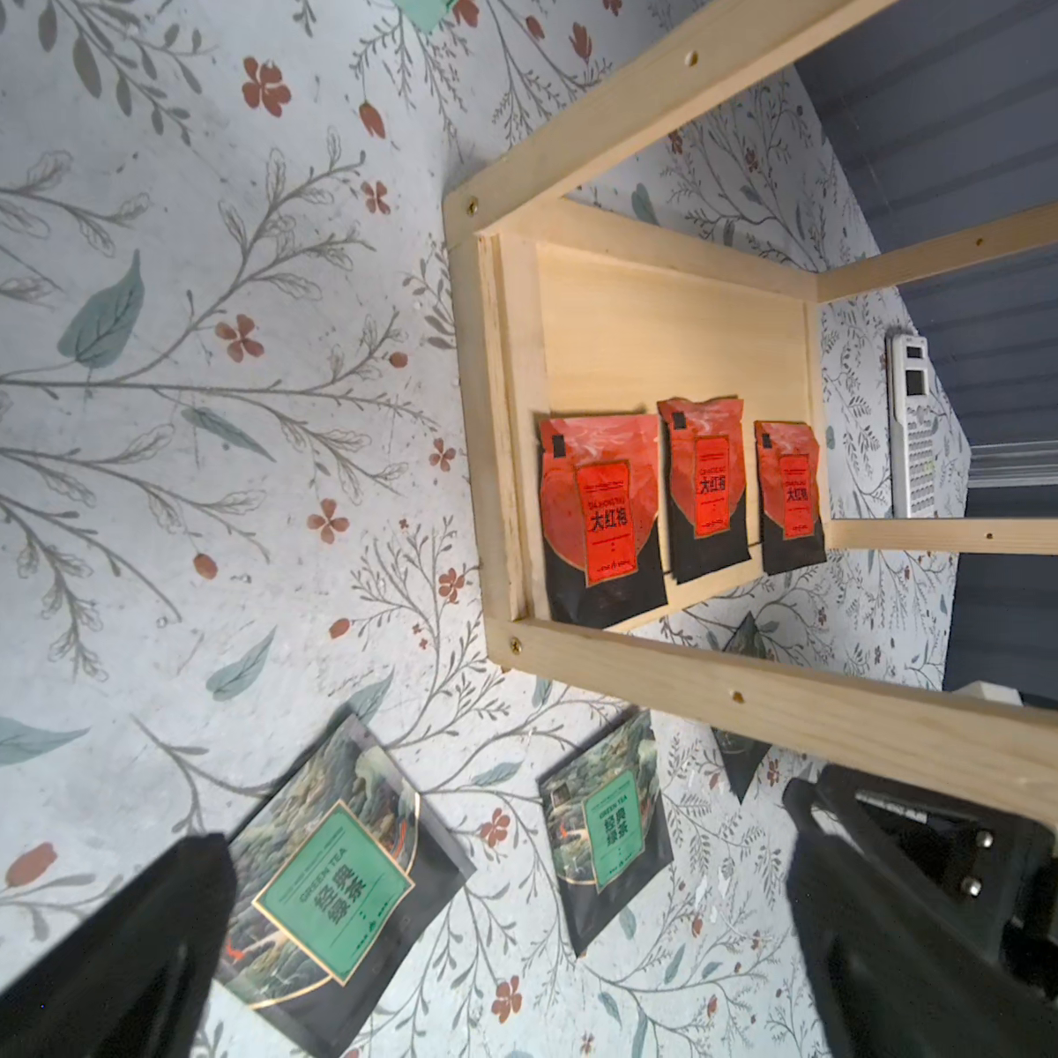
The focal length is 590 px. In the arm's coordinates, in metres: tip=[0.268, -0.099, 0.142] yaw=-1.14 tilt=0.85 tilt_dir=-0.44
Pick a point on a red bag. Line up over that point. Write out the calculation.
Red bag: pixel (595, 453)
Where the gripper would land: (242, 706)
Gap right in the image ~ 0.139 m
Gap up in the image ~ 0.088 m
Image right, in the arm's axes = (cos(yaw), sin(yaw)) = (cos(-1.14), sin(-1.14)) = (0.418, -0.909)
Image up, in the arm's axes = (-sin(yaw), cos(yaw)) = (0.909, 0.418)
Move = gap right * image right + gap up * image up = 0.139 * (0.418, -0.909) + 0.088 * (0.909, 0.418) = (0.138, -0.090) m
New position = tip + move = (0.268, -0.099) + (0.138, -0.090) = (0.406, -0.189) m
Length of the move = sqrt(0.138**2 + (-0.090)**2) = 0.165 m
Lined up before moving (within 0.02 m)? 0.165 >= 0.02, so no
